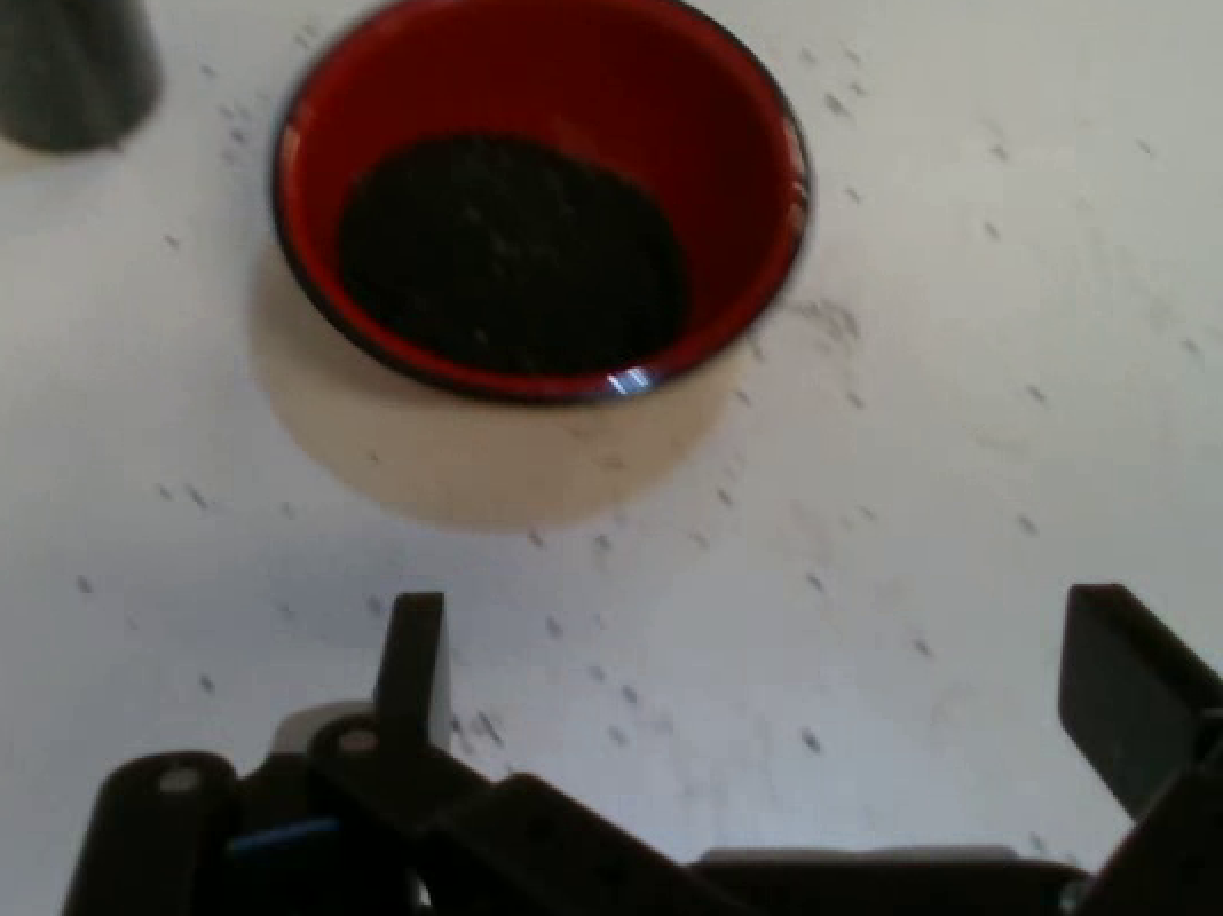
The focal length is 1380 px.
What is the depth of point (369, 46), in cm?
42.2
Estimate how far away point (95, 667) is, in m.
0.384
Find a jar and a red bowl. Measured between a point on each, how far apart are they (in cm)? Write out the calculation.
Jar: pixel (37, 1), depth ≈ 41.8 cm
Red bowl: pixel (541, 182), depth ≈ 44.2 cm
Gap in the image plane ≈ 16.0 cm
Depth gap = 44.2 - 41.8 = 2.4 cm
Straight-line distance = √(gap in the image plane² + depth gap²) = √(16.0² + 2.4²) = 16.2 cm
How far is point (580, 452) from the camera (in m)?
0.417
